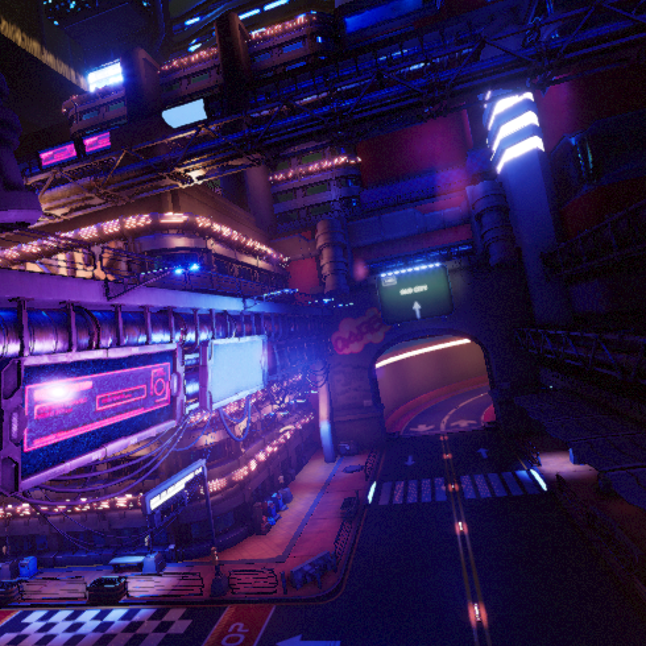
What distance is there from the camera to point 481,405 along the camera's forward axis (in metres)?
60.0

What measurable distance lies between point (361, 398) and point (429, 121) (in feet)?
123

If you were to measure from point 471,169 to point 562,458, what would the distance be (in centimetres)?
3307

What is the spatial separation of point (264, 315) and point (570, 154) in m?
29.2

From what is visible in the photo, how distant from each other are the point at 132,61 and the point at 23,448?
6512 centimetres

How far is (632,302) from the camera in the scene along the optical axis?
1269 inches

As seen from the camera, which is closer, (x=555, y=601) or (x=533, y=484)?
(x=555, y=601)

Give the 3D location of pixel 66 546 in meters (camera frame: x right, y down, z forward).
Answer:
(-18.62, 16.13, 31.15)

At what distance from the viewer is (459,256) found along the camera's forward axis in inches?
1850

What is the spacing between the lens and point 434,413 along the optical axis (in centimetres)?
6001

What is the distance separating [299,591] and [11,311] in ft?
65.0

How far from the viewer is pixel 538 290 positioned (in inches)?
1648

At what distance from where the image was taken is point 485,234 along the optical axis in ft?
136

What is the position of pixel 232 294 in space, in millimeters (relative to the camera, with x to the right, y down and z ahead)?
(-7575, -2478, 35266)

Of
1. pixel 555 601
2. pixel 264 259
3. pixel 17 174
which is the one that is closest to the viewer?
pixel 17 174

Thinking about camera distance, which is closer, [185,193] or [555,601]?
[555,601]

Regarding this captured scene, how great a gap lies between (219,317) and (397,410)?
42997 mm

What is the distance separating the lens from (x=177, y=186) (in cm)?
2610

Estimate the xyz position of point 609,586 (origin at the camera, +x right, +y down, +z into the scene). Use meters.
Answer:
(12.84, 11.71, 19.50)

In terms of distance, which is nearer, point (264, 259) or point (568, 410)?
point (568, 410)

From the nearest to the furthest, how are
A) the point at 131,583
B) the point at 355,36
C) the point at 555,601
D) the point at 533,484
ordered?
the point at 555,601 → the point at 131,583 → the point at 533,484 → the point at 355,36

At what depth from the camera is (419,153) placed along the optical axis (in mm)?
55839

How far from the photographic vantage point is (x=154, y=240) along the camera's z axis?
2882 cm
